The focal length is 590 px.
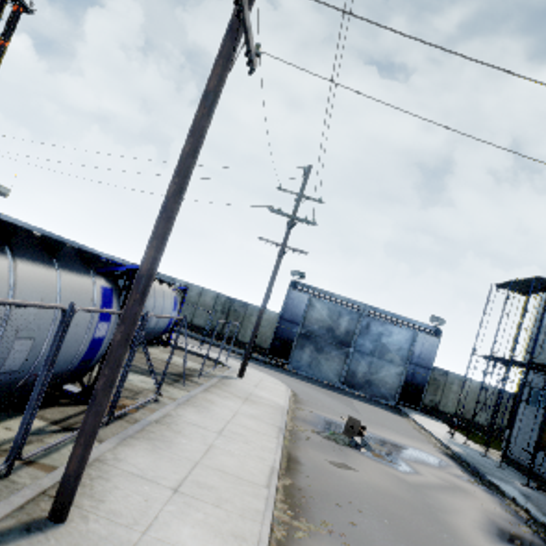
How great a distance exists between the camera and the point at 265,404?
20840 millimetres

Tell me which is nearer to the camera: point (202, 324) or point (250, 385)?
point (250, 385)

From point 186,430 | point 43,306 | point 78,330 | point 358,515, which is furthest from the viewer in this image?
point 186,430

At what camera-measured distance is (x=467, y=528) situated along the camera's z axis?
1400 cm

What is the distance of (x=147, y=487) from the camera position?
8.65 metres

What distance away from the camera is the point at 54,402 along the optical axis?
11429 mm

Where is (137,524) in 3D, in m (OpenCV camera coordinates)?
(-1.64, 3.01, 7.30)

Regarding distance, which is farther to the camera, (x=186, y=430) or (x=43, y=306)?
(x=186, y=430)

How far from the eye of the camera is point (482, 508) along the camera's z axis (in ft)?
55.8

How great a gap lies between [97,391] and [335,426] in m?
17.4

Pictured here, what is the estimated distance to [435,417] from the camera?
43.4 meters

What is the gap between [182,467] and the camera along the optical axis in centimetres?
1021

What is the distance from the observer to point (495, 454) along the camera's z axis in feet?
103

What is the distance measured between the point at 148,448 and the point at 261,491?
210cm

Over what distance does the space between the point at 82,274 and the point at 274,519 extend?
202 inches

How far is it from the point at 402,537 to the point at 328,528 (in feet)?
6.14

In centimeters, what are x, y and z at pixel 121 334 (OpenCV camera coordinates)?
(-172, 68, 671)

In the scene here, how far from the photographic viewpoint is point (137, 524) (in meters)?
7.30

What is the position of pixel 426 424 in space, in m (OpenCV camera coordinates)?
(8.79, 8.66, 35.00)

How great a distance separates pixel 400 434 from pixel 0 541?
24062 millimetres

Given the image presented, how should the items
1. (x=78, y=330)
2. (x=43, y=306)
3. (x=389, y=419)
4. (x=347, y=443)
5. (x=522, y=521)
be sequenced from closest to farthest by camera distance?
(x=43, y=306) → (x=78, y=330) → (x=522, y=521) → (x=347, y=443) → (x=389, y=419)

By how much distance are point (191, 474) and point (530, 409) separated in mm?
26919
